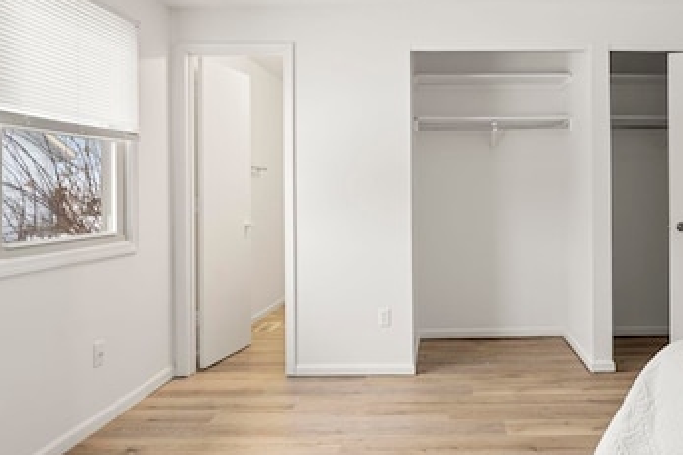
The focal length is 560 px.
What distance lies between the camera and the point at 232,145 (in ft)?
13.6

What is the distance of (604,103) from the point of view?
3165 mm

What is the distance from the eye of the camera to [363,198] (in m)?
3.53

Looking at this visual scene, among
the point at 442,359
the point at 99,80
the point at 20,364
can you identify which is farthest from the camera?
the point at 442,359

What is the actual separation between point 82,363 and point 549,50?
118 inches

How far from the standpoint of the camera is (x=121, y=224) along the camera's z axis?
11.0 ft

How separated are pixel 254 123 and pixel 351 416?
3020 mm

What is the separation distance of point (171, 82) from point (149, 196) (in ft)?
2.48

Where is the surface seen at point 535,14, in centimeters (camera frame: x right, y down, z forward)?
(120, -132, 320)

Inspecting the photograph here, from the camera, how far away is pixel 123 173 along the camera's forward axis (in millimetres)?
3359

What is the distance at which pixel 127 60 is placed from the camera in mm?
3259

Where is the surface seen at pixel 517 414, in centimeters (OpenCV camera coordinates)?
(91, 96, 280)

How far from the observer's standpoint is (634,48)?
10.2 feet

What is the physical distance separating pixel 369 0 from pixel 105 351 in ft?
7.78

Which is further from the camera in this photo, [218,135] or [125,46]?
[218,135]

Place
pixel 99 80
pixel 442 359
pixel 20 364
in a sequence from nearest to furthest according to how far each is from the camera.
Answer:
pixel 20 364 < pixel 99 80 < pixel 442 359

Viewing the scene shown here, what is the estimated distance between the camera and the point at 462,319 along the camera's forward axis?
4.34 meters

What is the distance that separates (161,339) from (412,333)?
1503 millimetres

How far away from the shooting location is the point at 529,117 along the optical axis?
12.7 feet

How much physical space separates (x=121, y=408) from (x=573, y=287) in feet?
9.53

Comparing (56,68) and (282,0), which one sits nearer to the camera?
(56,68)

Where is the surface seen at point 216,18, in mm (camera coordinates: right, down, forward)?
(-746, -1318, 3642)
